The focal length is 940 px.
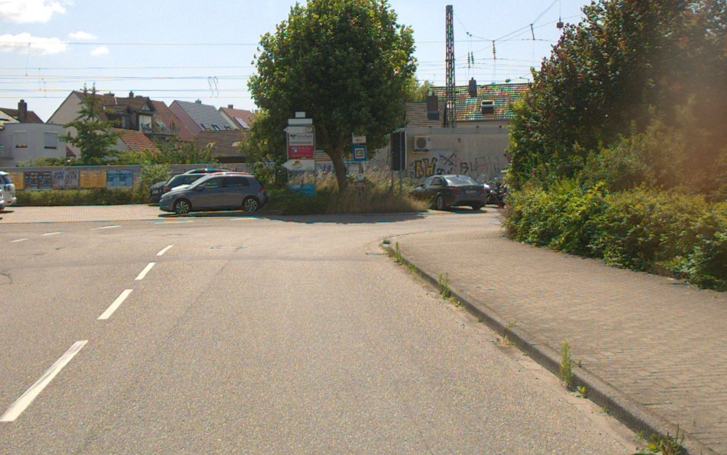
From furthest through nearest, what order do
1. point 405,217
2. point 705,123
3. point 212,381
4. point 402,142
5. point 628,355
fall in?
point 402,142 > point 405,217 > point 705,123 > point 628,355 > point 212,381

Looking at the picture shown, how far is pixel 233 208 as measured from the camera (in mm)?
38419

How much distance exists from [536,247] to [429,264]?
2.79 m

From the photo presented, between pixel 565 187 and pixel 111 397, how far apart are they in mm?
12491

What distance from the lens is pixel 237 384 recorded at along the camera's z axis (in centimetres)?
701

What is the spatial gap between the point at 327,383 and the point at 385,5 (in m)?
33.5

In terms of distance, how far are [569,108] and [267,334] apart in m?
12.5

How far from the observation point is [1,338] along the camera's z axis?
943 cm

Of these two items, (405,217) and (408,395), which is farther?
(405,217)

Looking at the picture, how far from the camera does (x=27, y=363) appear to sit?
313 inches

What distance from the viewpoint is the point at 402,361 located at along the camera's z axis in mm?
8012

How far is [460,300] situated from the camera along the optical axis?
39.0 ft

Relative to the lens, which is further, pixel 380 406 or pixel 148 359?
pixel 148 359

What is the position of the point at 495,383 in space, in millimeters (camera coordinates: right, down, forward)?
(978, 1112, 7168)

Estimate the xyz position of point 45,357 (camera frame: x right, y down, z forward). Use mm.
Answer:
(-2847, 1112, 8276)

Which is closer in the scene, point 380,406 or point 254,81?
point 380,406

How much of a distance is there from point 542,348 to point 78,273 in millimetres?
10349

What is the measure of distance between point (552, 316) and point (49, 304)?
21.1 ft

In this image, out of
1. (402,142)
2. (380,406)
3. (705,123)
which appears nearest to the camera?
(380,406)

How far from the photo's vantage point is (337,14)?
37397 mm

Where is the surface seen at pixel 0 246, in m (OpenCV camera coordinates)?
(-9.09, 0.47, 22.99)

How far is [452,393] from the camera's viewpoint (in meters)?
6.91

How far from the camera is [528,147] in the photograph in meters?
23.9
